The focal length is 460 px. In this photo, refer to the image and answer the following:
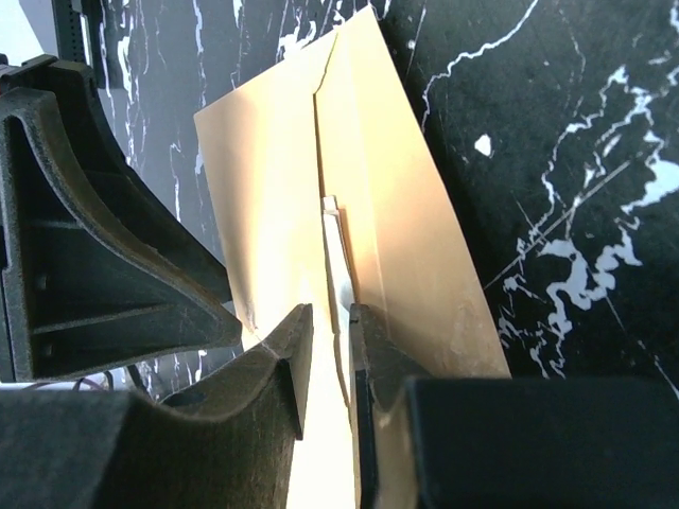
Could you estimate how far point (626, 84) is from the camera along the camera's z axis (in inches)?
3.04

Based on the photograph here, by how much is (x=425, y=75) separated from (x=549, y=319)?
0.064 meters

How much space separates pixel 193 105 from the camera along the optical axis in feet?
0.752

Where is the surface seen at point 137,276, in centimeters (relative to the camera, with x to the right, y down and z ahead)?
(-7.5, 0.8, 17.3)

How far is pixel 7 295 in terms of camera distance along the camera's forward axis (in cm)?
14.9

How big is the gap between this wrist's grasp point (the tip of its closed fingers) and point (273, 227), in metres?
0.046

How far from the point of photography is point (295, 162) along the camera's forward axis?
15.7cm

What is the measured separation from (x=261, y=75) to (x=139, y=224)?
0.283ft

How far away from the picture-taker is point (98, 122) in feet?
0.608

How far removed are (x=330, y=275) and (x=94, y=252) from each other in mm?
85

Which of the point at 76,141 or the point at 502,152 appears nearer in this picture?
the point at 502,152

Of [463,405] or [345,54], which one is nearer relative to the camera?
[463,405]

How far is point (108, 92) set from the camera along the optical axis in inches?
13.97

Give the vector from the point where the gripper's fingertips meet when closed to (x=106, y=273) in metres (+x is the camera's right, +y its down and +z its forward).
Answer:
(-0.081, -0.012, 0.020)

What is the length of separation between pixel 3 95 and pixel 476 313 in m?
0.141

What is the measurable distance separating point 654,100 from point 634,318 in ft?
0.129

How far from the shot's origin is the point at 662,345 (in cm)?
8.1

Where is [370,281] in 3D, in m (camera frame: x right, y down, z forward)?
(0.009, 0.008, 0.136)

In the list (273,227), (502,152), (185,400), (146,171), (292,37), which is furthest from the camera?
(146,171)

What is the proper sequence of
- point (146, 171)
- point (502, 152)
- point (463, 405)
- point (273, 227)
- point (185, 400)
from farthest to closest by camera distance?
point (146, 171) > point (273, 227) > point (502, 152) > point (185, 400) > point (463, 405)

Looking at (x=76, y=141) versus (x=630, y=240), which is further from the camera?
(x=76, y=141)

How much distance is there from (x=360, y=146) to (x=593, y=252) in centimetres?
6.7

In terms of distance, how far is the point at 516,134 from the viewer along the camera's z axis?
0.096m

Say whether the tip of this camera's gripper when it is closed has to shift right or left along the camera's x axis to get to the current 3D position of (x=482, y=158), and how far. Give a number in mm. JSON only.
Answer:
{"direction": "right", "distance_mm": 36}

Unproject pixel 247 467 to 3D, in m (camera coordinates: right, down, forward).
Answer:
(-0.015, 0.034, 0.074)

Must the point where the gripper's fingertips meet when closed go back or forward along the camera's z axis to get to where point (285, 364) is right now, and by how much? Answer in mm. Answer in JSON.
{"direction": "back", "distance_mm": 44}

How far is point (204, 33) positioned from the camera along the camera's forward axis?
20.3cm
